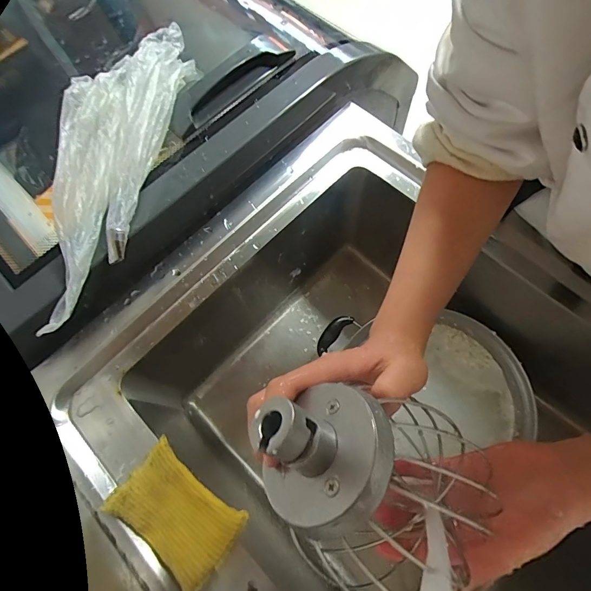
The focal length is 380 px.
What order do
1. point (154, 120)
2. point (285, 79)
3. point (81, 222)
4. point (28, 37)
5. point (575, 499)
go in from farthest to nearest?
point (28, 37)
point (285, 79)
point (154, 120)
point (81, 222)
point (575, 499)

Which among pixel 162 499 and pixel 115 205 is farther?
pixel 115 205

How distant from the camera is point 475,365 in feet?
1.82

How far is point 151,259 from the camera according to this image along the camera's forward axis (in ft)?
1.52

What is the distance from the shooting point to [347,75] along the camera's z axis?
50.8cm

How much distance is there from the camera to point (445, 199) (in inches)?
11.64

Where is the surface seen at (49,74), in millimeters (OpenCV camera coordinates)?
(-580, -520, 886)

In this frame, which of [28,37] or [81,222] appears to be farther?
[28,37]

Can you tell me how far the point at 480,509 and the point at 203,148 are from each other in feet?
1.45

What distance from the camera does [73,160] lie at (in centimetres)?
39.2

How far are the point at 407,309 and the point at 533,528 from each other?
0.521 ft

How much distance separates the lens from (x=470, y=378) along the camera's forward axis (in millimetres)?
560

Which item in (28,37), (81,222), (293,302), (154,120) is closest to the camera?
(81,222)

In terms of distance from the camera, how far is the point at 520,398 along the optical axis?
1.716 feet

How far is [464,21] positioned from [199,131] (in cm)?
33.0

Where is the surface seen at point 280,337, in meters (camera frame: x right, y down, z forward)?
(-0.026, 0.072, 0.640)

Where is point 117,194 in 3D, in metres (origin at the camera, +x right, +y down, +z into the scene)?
(-0.191, -0.108, 0.402)

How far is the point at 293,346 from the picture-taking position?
2.082 ft

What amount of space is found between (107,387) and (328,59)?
1.573 ft

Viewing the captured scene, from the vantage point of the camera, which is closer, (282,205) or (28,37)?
(282,205)

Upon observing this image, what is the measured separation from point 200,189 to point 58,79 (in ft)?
2.44

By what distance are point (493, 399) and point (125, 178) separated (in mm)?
560

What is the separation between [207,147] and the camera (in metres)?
0.45
